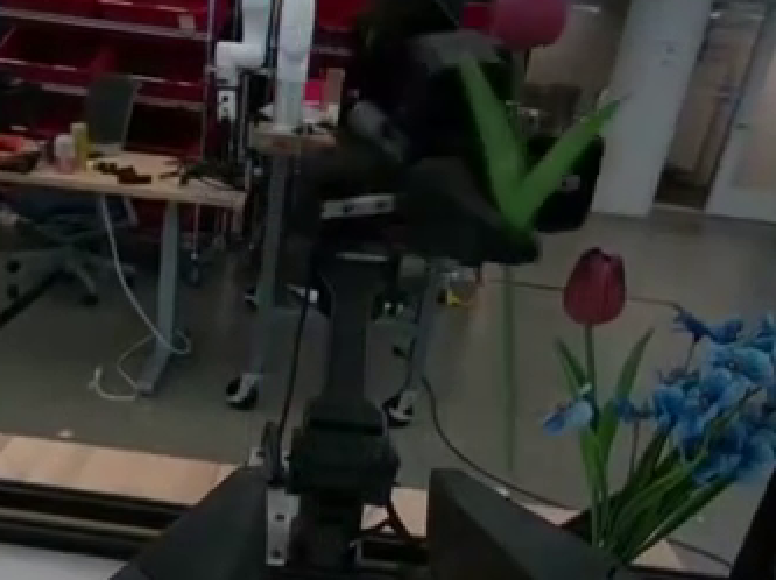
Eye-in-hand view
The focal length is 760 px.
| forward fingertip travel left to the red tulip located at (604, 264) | 313mm |
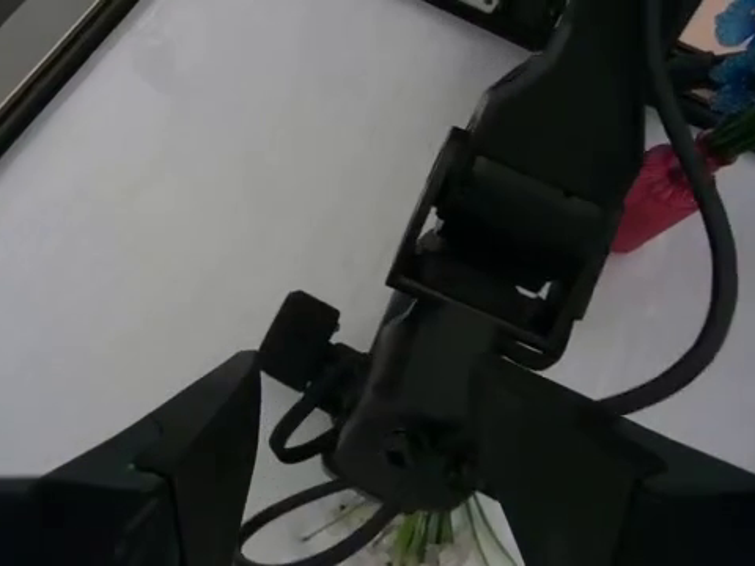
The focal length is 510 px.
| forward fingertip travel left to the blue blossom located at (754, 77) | 139mm |
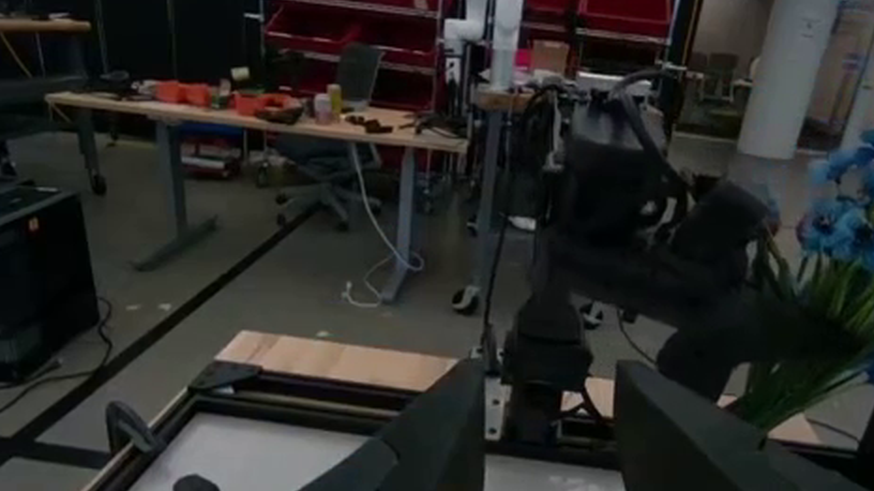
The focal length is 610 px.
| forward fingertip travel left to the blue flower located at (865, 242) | 238mm |
